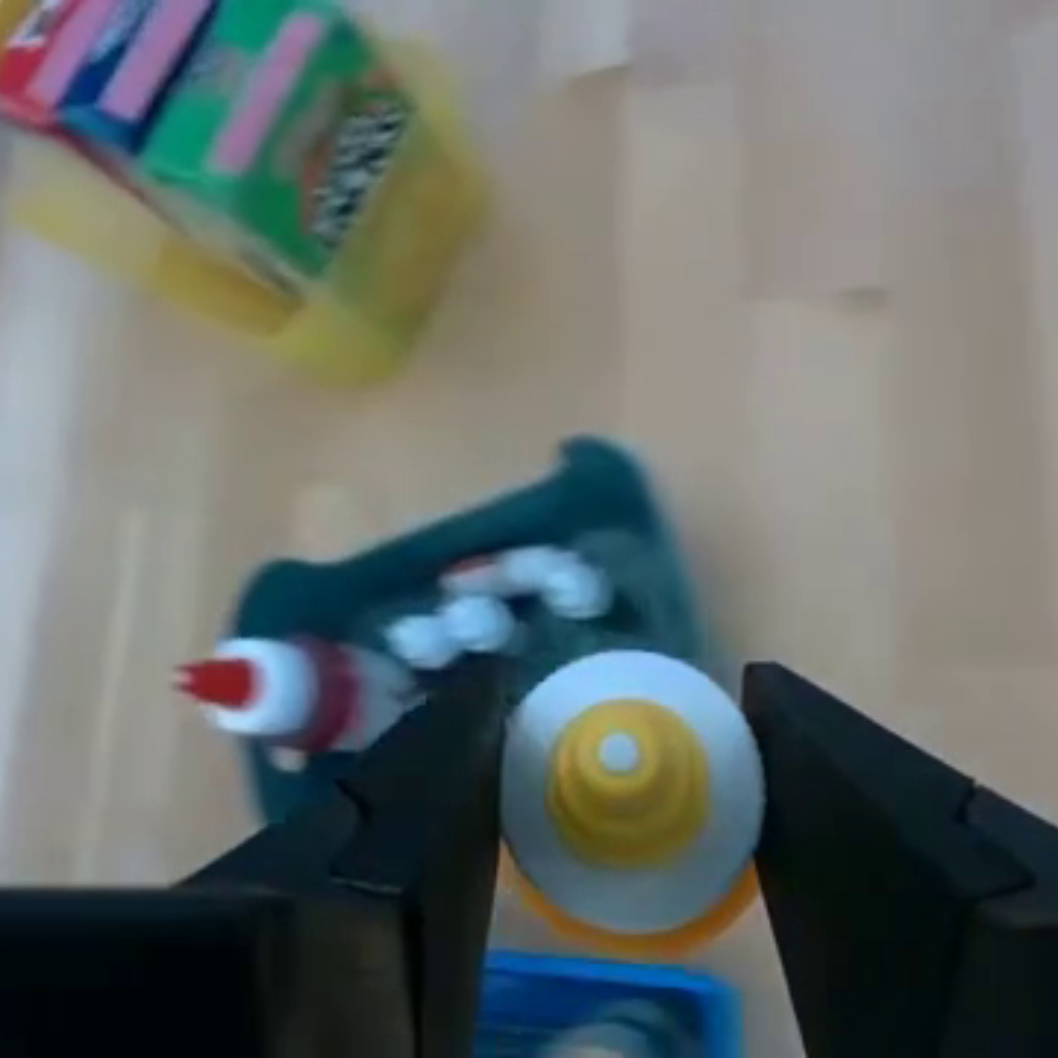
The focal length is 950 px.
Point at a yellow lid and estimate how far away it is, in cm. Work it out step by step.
Pixel: (627, 768)
Opposite edges: (627, 700), (627, 868)
Size in pixels = 868 − 700 = 168 px
True size ≈ 1.5 cm
Depth = focal length × true size / size in pixels = 950 × 1.5 / 168 = 8.5 cm
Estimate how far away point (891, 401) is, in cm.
31.8
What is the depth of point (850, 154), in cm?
34.5
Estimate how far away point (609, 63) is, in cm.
39.5
